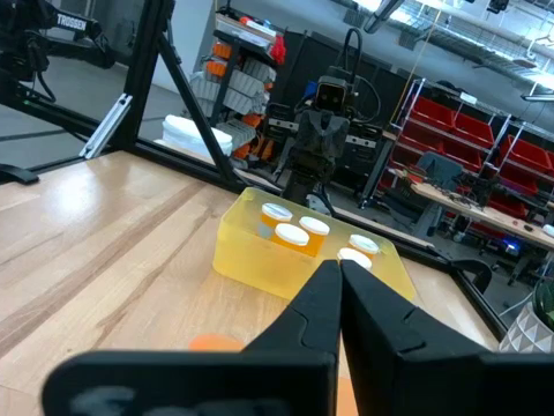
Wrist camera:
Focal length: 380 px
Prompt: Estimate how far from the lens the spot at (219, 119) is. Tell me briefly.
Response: I'd say 9.7 feet.

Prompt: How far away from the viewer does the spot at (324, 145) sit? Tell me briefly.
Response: It's roughly 1.8 feet from the lens.

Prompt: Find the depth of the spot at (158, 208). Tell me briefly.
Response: I'd estimate 1.9 feet.

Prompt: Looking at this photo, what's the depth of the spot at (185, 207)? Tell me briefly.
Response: Its depth is about 2.0 feet.

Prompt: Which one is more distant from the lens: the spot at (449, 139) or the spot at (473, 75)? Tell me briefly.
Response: Probably the spot at (473, 75).

